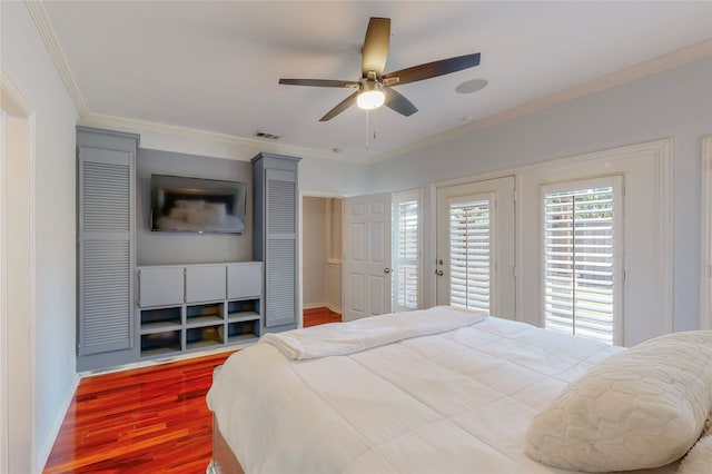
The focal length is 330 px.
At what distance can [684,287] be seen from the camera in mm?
2268

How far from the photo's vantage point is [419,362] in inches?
58.3

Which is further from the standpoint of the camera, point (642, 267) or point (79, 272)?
point (79, 272)

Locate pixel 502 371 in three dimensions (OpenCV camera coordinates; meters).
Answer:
(0.61, 0.56, 1.37)

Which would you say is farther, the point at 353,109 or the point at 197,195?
the point at 197,195

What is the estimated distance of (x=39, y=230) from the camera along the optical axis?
6.26ft

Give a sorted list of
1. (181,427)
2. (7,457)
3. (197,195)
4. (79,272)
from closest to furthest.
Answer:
(7,457)
(181,427)
(79,272)
(197,195)

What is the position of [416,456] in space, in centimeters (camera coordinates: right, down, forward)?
(16, 56, 84)

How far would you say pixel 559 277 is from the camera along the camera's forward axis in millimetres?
2906

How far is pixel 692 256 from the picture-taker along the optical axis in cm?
223

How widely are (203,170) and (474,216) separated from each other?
325 centimetres

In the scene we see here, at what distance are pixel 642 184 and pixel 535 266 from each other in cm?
103

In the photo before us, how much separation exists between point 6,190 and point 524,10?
293 cm

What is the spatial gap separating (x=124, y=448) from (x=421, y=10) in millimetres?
3203

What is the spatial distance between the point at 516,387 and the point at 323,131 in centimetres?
337

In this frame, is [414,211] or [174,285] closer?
[174,285]

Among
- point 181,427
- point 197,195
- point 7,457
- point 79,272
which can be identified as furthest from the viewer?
point 197,195

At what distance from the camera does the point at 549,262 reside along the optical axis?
2.97 meters

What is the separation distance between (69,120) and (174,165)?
3.66ft

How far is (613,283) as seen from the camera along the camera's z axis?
8.50 feet

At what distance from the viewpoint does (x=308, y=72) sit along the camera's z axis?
2.54m

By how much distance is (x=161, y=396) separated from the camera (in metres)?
2.76

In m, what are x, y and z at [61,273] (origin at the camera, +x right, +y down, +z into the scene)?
(-2.22, 0.27, 2.48)
